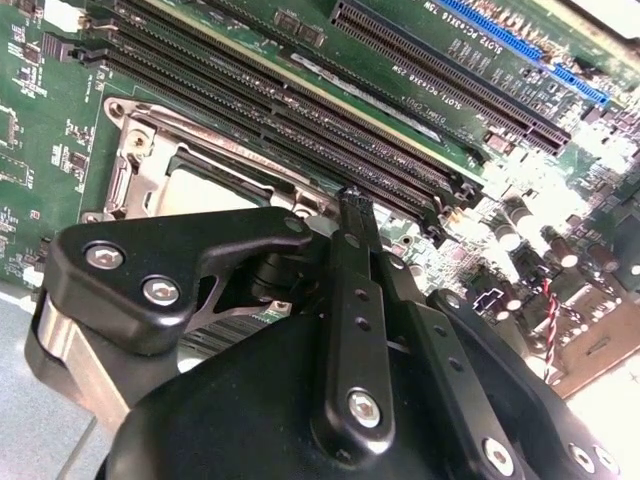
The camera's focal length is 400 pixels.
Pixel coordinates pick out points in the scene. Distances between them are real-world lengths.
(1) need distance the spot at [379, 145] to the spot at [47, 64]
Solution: 0.124 metres
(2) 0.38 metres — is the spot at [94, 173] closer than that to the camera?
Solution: yep
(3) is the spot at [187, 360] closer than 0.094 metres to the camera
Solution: nope
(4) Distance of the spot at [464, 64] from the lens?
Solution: 0.131 metres
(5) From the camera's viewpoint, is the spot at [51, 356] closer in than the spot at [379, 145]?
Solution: yep
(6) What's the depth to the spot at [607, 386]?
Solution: 0.156 metres
